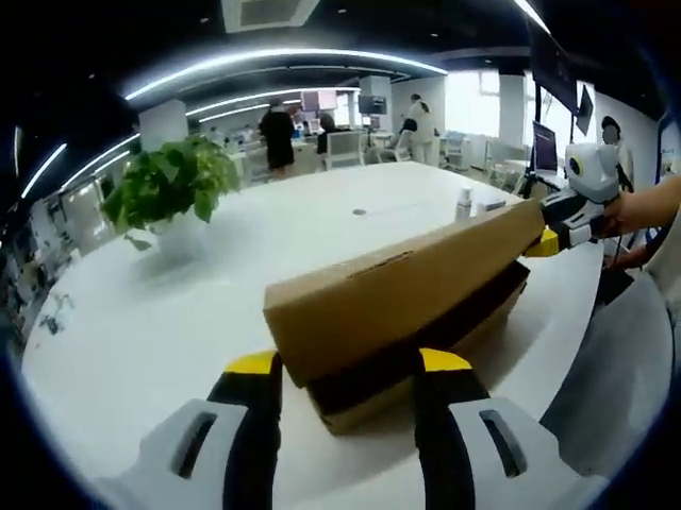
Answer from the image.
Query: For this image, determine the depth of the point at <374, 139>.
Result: 12.1 ft
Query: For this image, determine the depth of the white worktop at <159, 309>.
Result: 1.0 ft
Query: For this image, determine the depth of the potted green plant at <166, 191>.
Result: 1.1 ft
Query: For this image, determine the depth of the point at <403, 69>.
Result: 13.9 ft
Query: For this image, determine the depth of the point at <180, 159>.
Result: 1.1 ft
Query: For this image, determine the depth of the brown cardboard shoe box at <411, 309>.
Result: 0.4 ft
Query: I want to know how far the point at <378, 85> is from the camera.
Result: 16.2 ft
